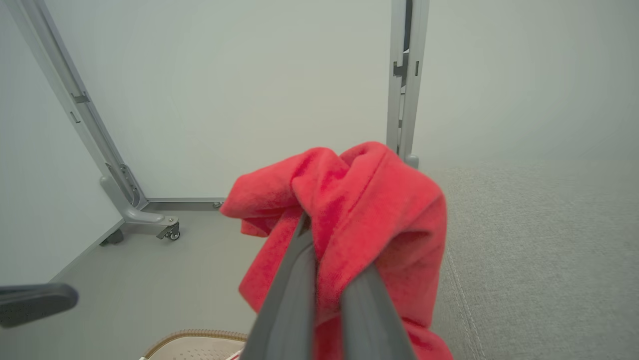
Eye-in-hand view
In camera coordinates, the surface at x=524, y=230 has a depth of 29.7 centimeters.
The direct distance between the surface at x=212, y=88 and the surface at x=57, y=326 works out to 79.0 centimeters.
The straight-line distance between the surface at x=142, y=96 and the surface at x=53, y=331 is 70.6 centimeters.
